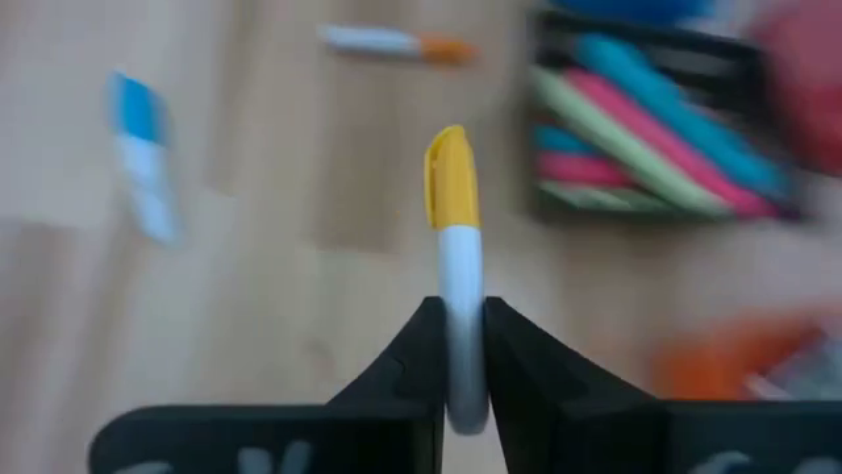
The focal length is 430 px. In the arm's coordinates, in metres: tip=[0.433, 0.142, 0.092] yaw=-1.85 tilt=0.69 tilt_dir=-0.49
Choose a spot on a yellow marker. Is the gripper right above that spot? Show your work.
Yellow marker: at (451, 257)
Spot straight below the gripper: (464, 311)
Error right in the image ≈ -0.006 m
Error up in the image ≈ 0.012 m
Image right, in the arm's axes = (cos(yaw), sin(yaw)) = (cos(-1.85), sin(-1.85)) = (-0.276, -0.961)
Image up, in the arm's axes = (-sin(yaw), cos(yaw)) = (0.961, -0.276)
Move = error right · image right + error up · image up = -0.006 · (-0.276, -0.961) + 0.012 · (0.961, -0.276) = (0.013, 0.002) m
New position = tip + move = (0.433, 0.142) + (0.013, 0.002) = (0.446, 0.144) m
Length of the move = √(0.013² + 0.002²) = 0.013 m
Lined up (within 0.02 m)? 0.013 < 0.02, so yes
